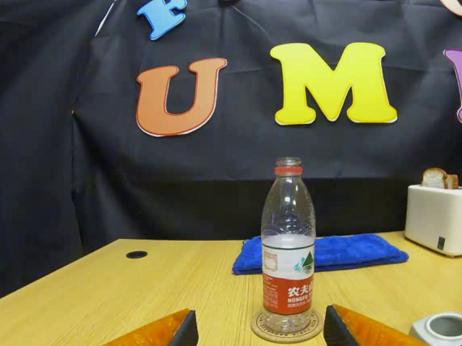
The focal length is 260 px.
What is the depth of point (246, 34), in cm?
62.8
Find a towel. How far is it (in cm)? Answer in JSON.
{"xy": [346, 252], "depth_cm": 46.7}
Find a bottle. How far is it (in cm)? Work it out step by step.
Location: (288, 214)
Endpoints: (262, 245), (314, 245)
Span in the image = 314 - 262 = 52 px
Real span ≈ 5.1 cm
Depth = focal length × real span / span in the image = 260 × 5.1 / 52 = 25.5 cm
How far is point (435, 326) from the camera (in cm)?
18.2
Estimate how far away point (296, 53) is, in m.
0.613
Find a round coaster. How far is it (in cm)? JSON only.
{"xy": [281, 337], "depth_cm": 24.7}
